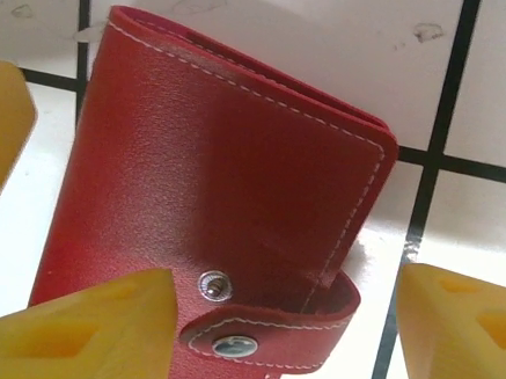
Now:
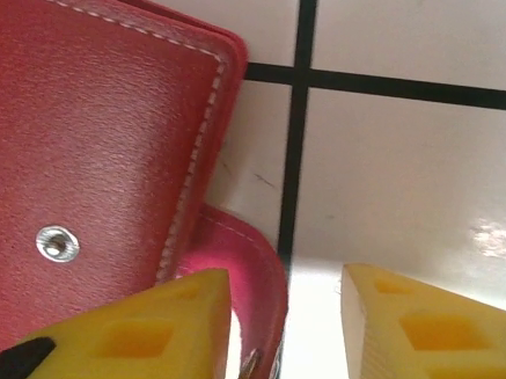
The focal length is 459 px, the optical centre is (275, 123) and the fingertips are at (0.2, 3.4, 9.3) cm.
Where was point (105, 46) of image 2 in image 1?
[288, 130]
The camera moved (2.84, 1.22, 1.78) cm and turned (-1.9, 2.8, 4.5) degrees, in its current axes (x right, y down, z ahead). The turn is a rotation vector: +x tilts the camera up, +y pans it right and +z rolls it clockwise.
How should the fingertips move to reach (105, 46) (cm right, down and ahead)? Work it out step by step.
In image 1: (288, 130)
Lens distortion: small
Without the rotation = (288, 130) rotated by (1.9, -2.8, -4.5) degrees = (265, 115)
Parallax in x = 265 - 105 = 160 px
Pixels from centre = 265 - 275 = -10 px
Depth = (focal length * move right - pixels from centre * move ahead) / parallax = (459 * 2.84 - (-10) * 1.78) / 160 = (1303.56 - (-17.8)) / 160 = 1321.36 / 160 = 8.3 cm
Right of the camera = (x - centre x) * depth / focal length = (105 - 275) * 8.3 / 459 = -3.1 cm
Down from the camera = (y - centre y) * depth / focal length = (46 - 123) * 8.3 / 459 = -1.4 cm
Offset = (right, down, depth) - fingertips = (-3.1, -1.4, 8.3) - (0.2, 3.4, 9.3) = (-3.3, -4.8, -1.0) cm
Between the fingers? no
